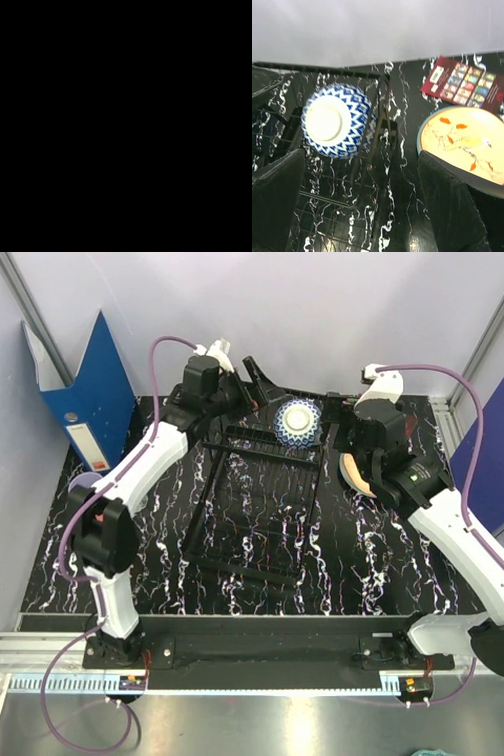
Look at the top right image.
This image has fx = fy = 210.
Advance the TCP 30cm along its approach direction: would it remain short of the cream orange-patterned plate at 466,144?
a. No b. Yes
a.
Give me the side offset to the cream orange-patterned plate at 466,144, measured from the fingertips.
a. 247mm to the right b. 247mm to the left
a.
